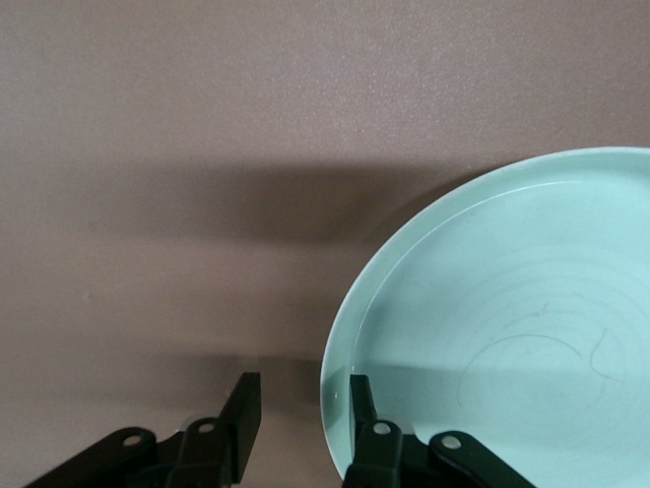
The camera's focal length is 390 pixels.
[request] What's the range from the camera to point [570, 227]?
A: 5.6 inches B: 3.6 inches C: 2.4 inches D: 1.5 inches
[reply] A
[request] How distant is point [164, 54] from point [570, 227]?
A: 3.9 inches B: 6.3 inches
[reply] B
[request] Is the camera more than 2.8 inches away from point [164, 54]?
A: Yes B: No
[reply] A
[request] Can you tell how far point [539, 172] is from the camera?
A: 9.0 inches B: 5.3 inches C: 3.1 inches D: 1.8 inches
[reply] B
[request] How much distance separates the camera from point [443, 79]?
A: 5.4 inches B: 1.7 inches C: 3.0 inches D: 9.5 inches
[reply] A
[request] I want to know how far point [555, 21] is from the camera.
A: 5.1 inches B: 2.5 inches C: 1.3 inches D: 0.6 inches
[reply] A
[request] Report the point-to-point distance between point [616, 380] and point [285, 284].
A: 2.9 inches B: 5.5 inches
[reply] B
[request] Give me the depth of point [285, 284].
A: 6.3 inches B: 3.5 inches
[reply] A
